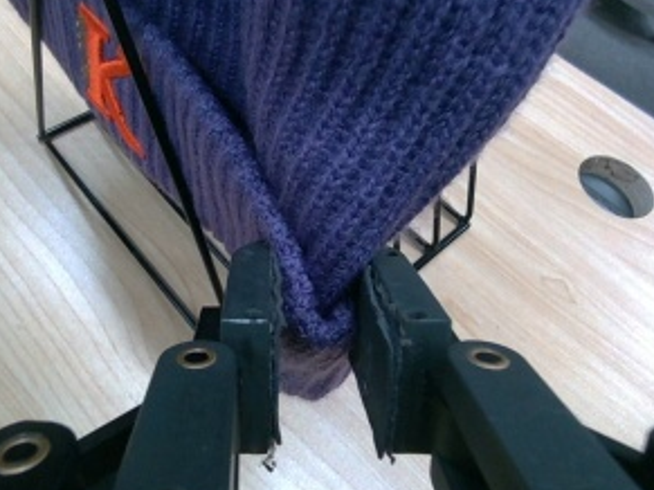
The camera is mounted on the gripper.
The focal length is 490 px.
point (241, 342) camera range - 7.0 cm
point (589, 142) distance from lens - 35.1 cm
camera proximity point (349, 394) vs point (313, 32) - Point (313, 32)
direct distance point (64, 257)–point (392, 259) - 19.5 cm
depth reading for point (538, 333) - 26.5 cm
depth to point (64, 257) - 22.9 cm
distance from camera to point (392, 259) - 9.5 cm
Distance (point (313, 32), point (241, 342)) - 4.5 cm
